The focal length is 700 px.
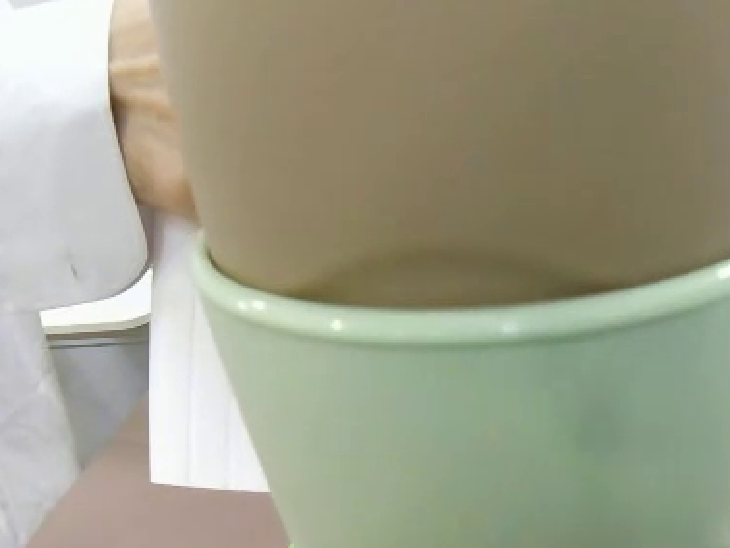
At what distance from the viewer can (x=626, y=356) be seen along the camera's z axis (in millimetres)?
59

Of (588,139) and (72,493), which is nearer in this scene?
(588,139)

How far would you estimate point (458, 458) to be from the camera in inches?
2.59

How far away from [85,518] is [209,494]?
11.7 centimetres

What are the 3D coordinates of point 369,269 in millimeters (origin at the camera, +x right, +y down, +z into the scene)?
(0, 0, 64)

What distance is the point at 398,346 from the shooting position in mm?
62

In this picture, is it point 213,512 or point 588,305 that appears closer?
point 588,305

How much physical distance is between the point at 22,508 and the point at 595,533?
0.608 metres

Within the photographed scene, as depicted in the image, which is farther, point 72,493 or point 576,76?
point 72,493

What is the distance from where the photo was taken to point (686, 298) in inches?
2.30

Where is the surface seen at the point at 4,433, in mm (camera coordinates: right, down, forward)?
(-317, 135, 545)

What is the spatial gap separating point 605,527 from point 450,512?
1.7 centimetres

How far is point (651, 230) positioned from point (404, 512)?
1.52 inches

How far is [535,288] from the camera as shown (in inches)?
2.34

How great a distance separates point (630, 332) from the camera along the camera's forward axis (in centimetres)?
5.8

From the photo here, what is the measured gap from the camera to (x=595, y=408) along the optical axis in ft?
0.203

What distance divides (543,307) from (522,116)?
0.055 feet

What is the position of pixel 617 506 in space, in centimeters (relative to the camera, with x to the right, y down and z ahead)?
(2.6, 2.5, 6.8)

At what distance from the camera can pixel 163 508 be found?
0.569 metres

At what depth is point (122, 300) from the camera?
1.169 meters
